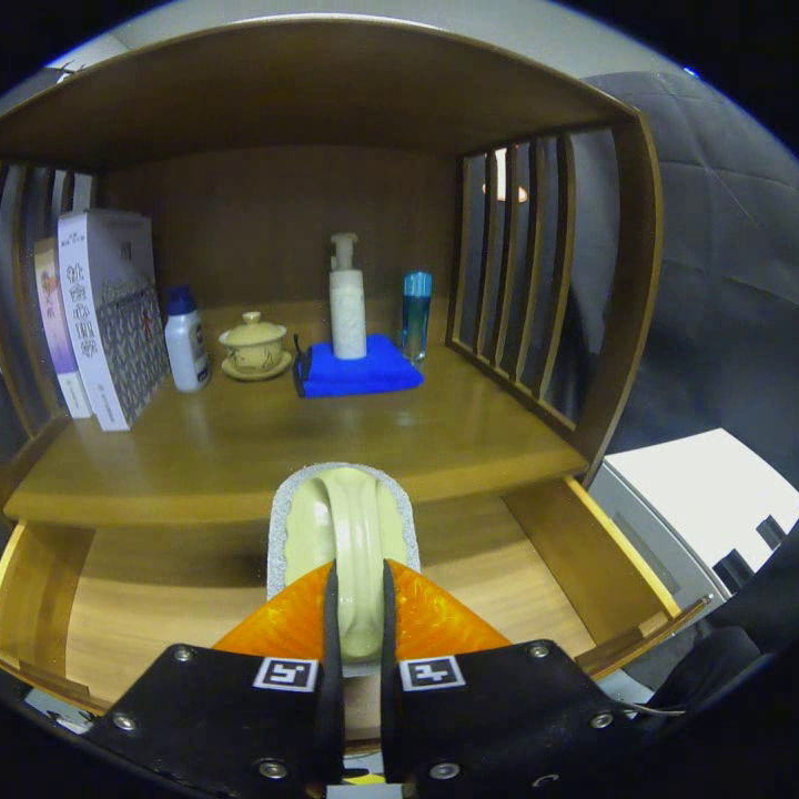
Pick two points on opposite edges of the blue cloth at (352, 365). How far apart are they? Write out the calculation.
True size ≈ 11.6 cm
Edge pixels: (308, 369), (407, 361)
Apparent size = √((407 - 308)² + (369 - 361)²) = 99 px
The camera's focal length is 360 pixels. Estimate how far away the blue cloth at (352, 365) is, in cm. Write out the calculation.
Depth = focal length × true size / apparent size = 360 × 11.6 / 99 = 42.2 cm
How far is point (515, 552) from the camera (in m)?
0.314
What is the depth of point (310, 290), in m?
0.472
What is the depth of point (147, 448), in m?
0.289
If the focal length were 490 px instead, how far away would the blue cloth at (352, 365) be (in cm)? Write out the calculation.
Depth = focal length × true size / apparent size = 490 × 11.6 / 99 = 57.4 cm
